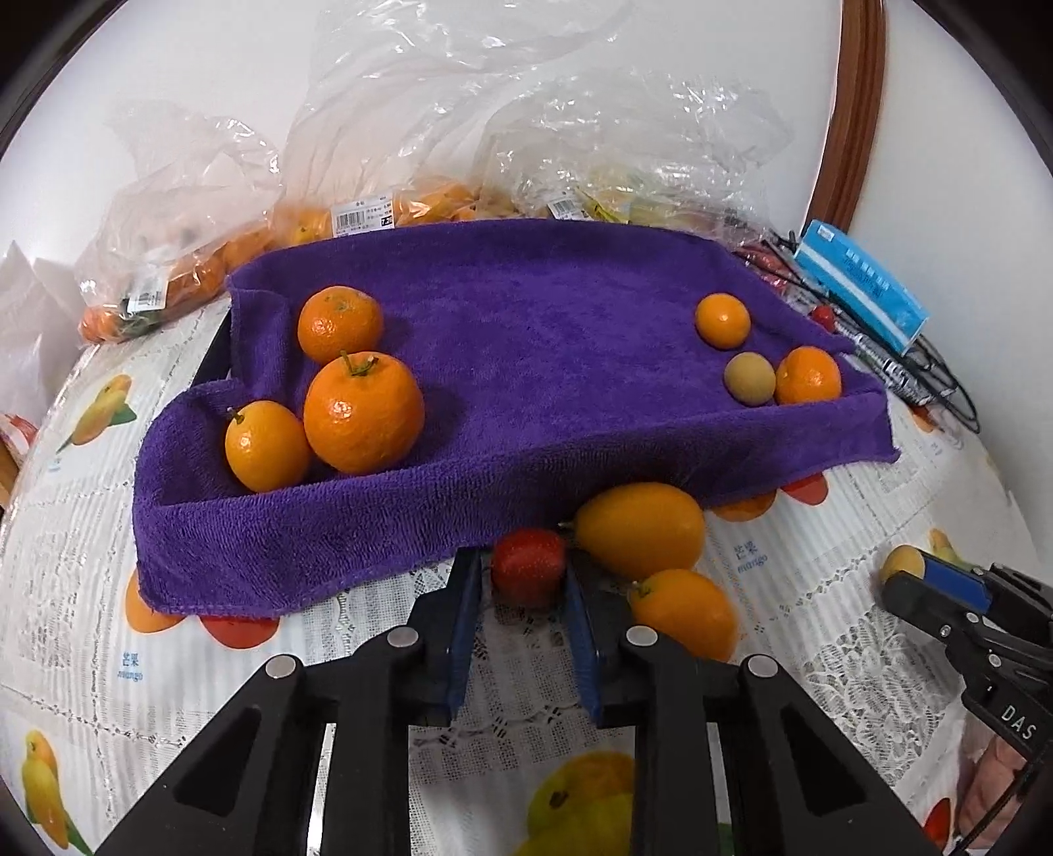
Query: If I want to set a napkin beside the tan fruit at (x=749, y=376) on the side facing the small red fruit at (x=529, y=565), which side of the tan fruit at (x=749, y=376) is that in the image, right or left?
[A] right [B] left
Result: [B]
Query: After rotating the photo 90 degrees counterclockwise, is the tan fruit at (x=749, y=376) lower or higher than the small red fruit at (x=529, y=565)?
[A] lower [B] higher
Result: [B]
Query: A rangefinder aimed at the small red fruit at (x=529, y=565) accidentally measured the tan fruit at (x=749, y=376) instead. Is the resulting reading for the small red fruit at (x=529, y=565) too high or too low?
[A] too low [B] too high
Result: [B]
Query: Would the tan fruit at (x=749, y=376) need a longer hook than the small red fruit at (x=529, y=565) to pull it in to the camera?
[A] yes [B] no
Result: [A]
